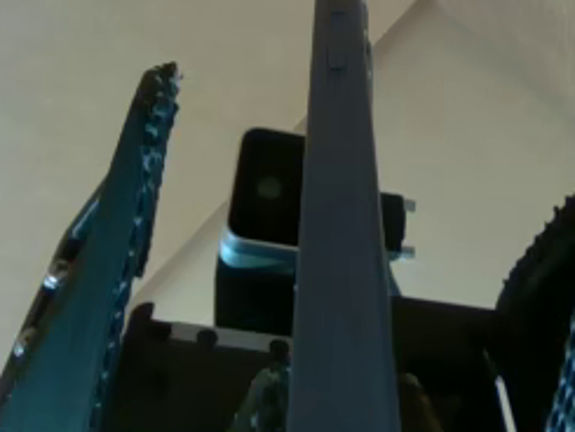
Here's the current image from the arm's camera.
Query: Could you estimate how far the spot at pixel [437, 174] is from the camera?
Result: about 102.0 cm
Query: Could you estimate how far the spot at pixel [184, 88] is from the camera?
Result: about 76.3 cm
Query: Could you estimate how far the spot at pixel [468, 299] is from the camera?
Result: about 100.3 cm
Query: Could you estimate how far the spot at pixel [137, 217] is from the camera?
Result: about 14.7 cm
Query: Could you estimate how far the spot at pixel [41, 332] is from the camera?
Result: about 15.1 cm
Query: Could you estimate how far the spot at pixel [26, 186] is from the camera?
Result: about 72.1 cm
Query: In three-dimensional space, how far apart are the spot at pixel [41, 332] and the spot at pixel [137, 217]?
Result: about 2.8 cm
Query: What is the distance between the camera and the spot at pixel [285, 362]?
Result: about 21.2 cm
